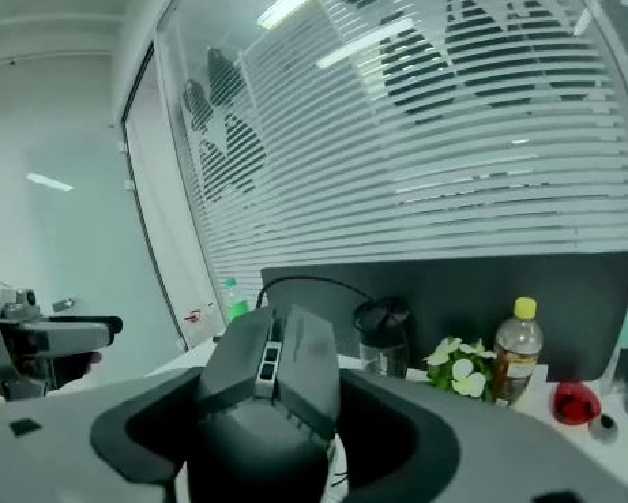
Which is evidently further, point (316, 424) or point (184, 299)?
point (184, 299)

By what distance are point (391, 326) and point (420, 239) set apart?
0.19m

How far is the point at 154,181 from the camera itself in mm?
1363

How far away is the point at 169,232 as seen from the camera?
5.194 feet

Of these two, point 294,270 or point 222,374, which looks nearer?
point 222,374

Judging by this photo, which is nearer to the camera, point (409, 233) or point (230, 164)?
point (409, 233)

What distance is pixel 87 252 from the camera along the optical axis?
0.91m

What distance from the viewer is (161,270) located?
4.350ft

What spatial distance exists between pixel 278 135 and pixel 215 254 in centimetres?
51.9

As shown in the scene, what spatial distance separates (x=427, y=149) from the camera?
0.35m

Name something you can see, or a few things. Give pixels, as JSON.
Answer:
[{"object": "computer mouse", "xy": [263, 483]}]

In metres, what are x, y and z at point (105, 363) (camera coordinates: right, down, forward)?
(-1.494, 0.821, 0.905)

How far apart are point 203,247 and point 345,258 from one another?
0.60 metres

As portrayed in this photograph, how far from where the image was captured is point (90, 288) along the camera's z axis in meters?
0.91

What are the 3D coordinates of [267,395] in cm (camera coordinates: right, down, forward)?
(-1.9, 6.5, 7.9)

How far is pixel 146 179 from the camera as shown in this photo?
1.29 metres

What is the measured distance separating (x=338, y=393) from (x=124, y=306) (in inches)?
68.05

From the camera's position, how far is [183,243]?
1.66 m
